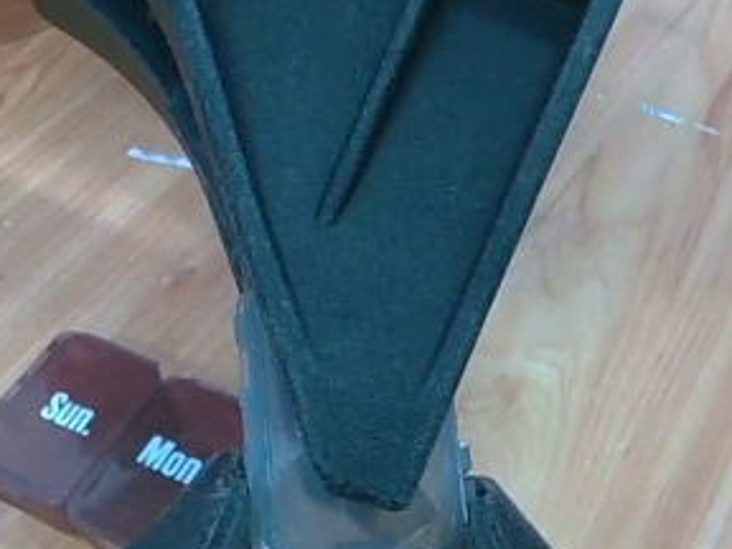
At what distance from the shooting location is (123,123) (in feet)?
0.998

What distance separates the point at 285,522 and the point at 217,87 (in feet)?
0.183

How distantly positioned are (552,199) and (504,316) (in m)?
0.043

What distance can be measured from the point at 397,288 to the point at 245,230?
21mm

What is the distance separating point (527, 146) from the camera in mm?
132

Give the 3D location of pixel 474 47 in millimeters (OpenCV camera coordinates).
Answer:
(14, -30, 136)

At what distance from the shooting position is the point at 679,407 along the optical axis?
223 mm

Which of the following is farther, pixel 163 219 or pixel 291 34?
pixel 163 219

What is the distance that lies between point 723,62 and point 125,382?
205 mm

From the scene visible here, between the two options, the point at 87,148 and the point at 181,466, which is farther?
the point at 87,148

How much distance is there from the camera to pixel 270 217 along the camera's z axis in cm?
12.8

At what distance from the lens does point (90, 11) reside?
0.178 m

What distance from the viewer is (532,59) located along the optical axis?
0.447ft

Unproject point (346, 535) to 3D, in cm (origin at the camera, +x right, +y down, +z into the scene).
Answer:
(-0.2, 3.3, 12.3)

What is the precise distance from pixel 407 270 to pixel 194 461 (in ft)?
0.286

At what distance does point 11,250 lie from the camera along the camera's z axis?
27.1 cm

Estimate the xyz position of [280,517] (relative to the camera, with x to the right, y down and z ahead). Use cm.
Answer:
(-1.1, 3.1, 12.4)

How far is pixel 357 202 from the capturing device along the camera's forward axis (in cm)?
12.9

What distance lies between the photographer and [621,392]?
0.745 feet

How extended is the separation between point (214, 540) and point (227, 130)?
0.169 feet

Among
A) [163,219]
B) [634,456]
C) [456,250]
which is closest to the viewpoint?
[456,250]

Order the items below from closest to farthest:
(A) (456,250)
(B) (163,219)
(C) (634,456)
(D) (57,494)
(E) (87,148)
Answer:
(A) (456,250), (D) (57,494), (C) (634,456), (B) (163,219), (E) (87,148)

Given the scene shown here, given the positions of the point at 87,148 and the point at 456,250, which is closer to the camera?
the point at 456,250
